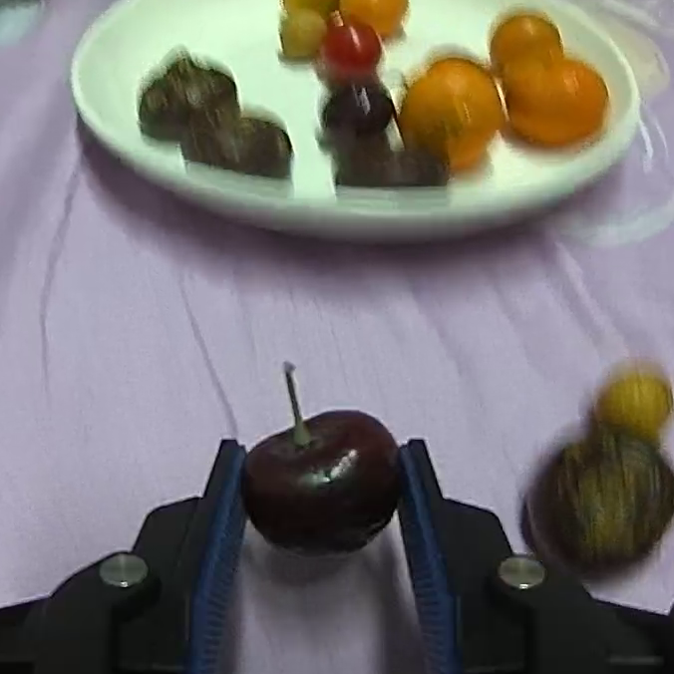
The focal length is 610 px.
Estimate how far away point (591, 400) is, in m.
0.17
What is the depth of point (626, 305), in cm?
19.6
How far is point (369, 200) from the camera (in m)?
0.18
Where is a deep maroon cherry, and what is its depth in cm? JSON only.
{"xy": [319, 481], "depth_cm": 10.4}
